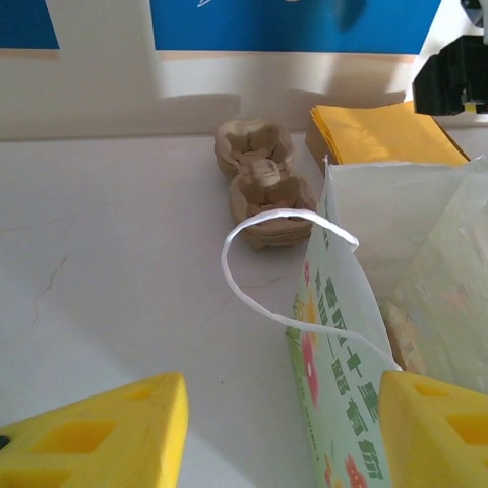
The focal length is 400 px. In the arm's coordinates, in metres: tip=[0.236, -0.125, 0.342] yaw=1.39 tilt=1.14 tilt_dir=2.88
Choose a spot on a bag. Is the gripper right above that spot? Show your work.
Bag: pixel (454, 239)
Spot straight below the gripper: below the picture
Offset right in the picture ≈ 0.159 m
Offset up in the picture ≈ 0.167 m
Picture right, in the arm's axes = (cos(yaw), sin(yaw)) = (cos(1.39), sin(1.39)) = (0.180, 0.984)
Picture up, in the arm's axes = (-sin(yaw), cos(yaw)) = (-0.984, 0.180)
Move = offset right × picture right + offset up × picture up = 0.159 × (0.180, 0.984) + 0.167 × (-0.984, 0.180) = (-0.136, 0.187) m
Goal = tip + move = (0.236, -0.125) + (-0.136, 0.187) = (0.100, 0.062) m
Length of the move = √((-0.136)² + 0.187²) = 0.231 m
Lined up (within 0.02 m)? 0.231 ≥ 0.02, so no
